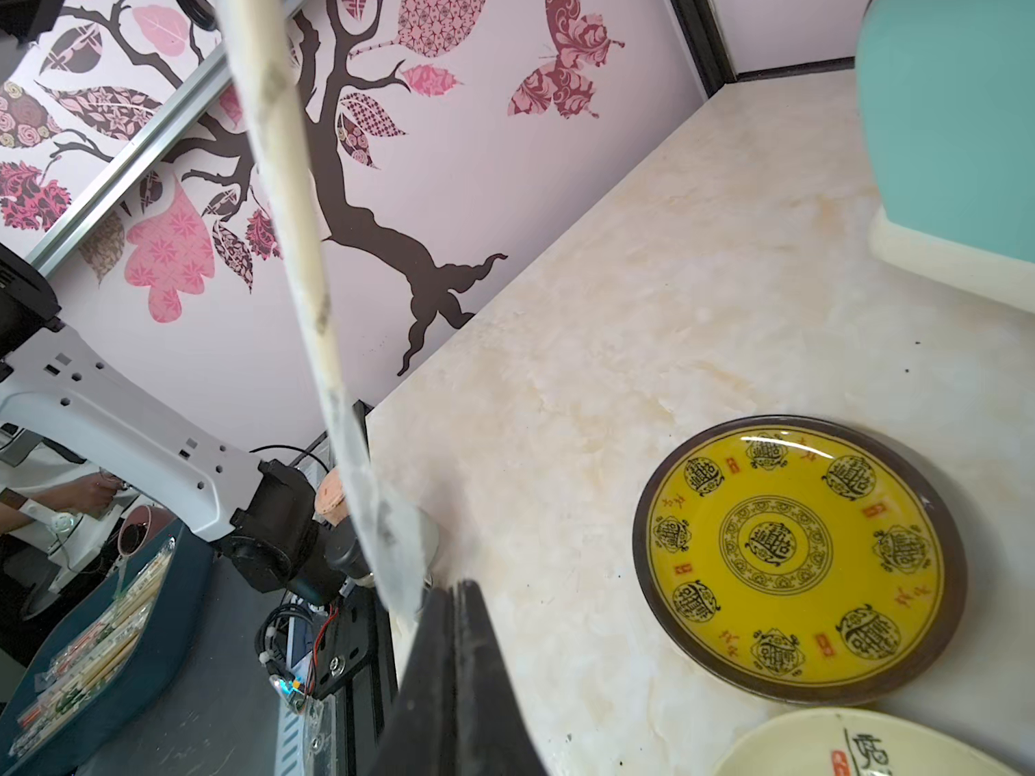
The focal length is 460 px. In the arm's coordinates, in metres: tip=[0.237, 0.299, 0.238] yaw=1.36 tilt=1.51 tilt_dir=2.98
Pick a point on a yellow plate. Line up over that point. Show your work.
Yellow plate: at (798, 551)
Where the gripper would land: below the image
Gap right in the image ≈ 0.079 m
Gap up in the image ≈ 0.109 m
Image right, in the arm's axes = (cos(yaw), sin(yaw)) = (cos(1.36), sin(1.36)) = (0.209, 0.978)
Image up, in the arm's axes = (-sin(yaw), cos(yaw)) = (-0.978, 0.209)
Move = gap right × image right + gap up × image up = 0.079 × (0.209, 0.978) + 0.109 × (-0.978, 0.209) = (-0.090, 0.100) m
Target = tip + move = (0.237, 0.299) + (-0.090, 0.100) = (0.147, 0.399) m
Length of the move = √((-0.090)² + 0.100²) = 0.135 m
Lined up to begin with (within 0.02 m)? 0.135 ≥ 0.02, so no
